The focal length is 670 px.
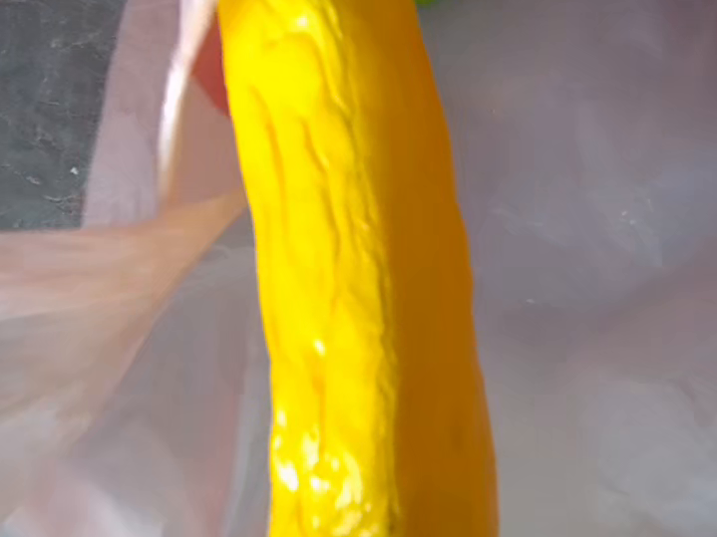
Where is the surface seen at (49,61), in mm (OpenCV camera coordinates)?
(-205, -130, 445)

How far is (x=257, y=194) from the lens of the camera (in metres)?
0.088

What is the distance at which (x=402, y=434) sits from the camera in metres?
0.080

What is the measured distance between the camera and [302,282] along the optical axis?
84 mm

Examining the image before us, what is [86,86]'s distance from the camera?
426mm

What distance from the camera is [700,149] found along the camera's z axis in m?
0.261

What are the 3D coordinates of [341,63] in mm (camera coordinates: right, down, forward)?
(-2, -24, 82)

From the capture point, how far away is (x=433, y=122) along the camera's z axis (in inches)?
3.43

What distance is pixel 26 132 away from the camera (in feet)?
1.471

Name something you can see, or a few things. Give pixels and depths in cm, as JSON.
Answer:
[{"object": "yellow banana", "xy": [351, 241], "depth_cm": 8.1}]

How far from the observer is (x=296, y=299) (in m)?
0.085
